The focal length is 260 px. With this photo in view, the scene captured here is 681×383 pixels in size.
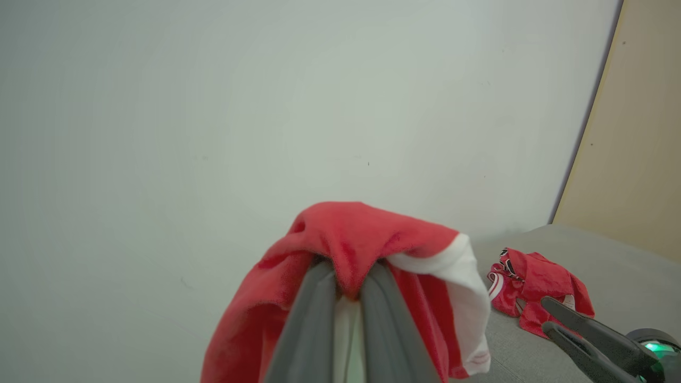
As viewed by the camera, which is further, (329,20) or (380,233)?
(329,20)

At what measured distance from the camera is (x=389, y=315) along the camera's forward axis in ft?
0.22

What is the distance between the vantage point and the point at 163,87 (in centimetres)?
38.9

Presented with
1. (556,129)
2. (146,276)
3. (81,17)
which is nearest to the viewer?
(81,17)

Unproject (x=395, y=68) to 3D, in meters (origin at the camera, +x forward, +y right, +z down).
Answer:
(0.609, 0.127, -0.317)

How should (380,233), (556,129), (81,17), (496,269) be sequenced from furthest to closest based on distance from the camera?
(556,129) > (496,269) > (81,17) > (380,233)

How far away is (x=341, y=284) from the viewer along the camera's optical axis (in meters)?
0.08

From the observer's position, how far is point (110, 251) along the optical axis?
0.41 metres

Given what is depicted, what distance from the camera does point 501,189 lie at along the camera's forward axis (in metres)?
1.05

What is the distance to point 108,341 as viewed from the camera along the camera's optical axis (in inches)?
17.51

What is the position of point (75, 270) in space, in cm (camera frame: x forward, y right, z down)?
(39.0, -42.2, 10.7)

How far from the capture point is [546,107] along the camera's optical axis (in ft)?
3.37

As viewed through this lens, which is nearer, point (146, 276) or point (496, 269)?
point (146, 276)

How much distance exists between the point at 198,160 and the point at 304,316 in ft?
1.51

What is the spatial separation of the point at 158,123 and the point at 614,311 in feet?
3.14

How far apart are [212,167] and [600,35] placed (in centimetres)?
142.6

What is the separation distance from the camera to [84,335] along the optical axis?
421 mm

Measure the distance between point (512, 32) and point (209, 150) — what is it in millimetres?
934

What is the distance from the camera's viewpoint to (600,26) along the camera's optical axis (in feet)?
2.95

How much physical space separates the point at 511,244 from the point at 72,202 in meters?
1.07

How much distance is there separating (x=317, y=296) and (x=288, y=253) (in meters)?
0.03

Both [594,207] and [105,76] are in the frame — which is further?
[594,207]

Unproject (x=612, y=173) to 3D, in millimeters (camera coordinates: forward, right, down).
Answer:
(1016, 1115, -121)
